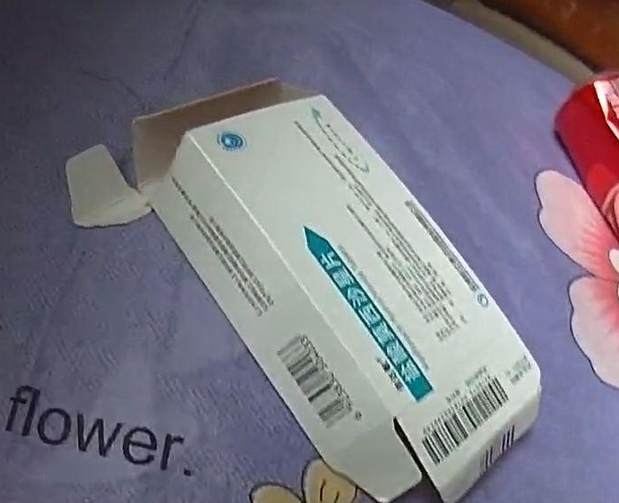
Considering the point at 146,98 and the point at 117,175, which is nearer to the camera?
the point at 117,175

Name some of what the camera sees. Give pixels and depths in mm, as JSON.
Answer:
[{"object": "sofa cushion", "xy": [606, 7], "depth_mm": 789}, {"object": "white medicine box", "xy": [337, 311], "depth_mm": 150}]

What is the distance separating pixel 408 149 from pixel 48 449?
179 mm

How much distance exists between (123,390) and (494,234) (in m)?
0.159

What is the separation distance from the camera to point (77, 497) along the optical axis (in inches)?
4.70

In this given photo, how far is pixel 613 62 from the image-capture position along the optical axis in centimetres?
75.4

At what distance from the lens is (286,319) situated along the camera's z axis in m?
0.152

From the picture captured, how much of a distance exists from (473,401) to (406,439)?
0.027 metres

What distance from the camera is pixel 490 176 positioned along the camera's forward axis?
243 millimetres

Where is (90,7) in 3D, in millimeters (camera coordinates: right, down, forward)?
(-94, -117, 221)

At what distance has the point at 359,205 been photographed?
17.5 centimetres

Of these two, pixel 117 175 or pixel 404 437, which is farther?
pixel 117 175

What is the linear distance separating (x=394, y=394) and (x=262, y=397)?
0.037m

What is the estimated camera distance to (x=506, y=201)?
238mm

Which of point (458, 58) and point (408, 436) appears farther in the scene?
point (458, 58)

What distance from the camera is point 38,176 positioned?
167 mm

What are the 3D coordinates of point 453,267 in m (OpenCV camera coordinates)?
(0.047, 0.004, 0.176)

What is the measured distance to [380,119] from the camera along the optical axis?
0.236m
